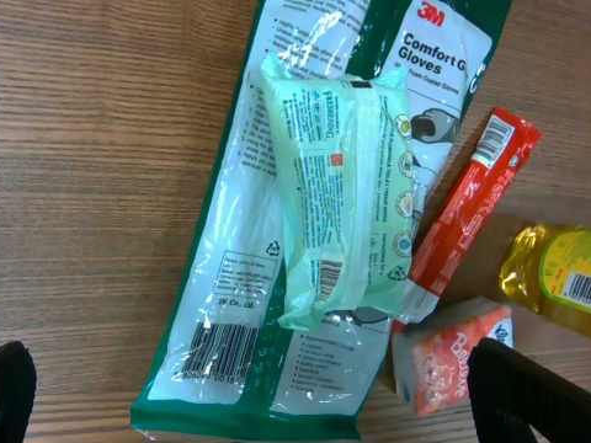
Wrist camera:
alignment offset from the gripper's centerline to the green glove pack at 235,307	0.01 meters left, 0.06 meters down.
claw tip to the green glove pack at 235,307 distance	0.11 meters.
